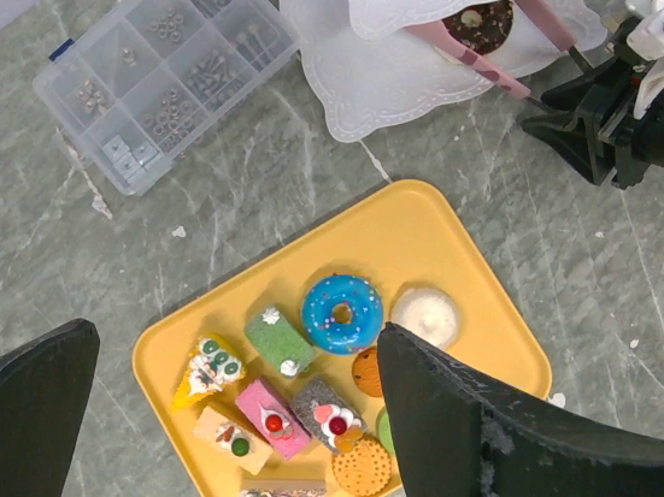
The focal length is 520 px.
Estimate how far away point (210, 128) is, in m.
0.445
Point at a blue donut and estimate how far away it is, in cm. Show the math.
Location: (344, 290)
Opposite edges: (301, 314), (383, 314)
Size in pixels = 383 - 301 = 82 px
Physical size ~ 6.6 cm
Depth = focal length * physical size / size in pixels = 520 * 6.6 / 82 = 41.9 cm
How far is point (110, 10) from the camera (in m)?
0.495
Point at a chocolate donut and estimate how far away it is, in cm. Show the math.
Location: (479, 25)
Opposite edges: (458, 40), (512, 13)
Size in pixels = sqrt((512 - 458)**2 + (40 - 13)**2) = 60 px
Physical size ~ 5.0 cm
Depth = focal length * physical size / size in pixels = 520 * 5.0 / 60 = 43.3 cm
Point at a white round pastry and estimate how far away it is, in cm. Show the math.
Location: (424, 313)
Opposite edges: (400, 297), (458, 330)
Size in pixels = sqrt((458 - 400)**2 + (330 - 297)**2) = 67 px
Physical size ~ 5.3 cm
Depth = focal length * physical size / size in pixels = 520 * 5.3 / 67 = 41.1 cm
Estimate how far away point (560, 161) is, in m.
0.448
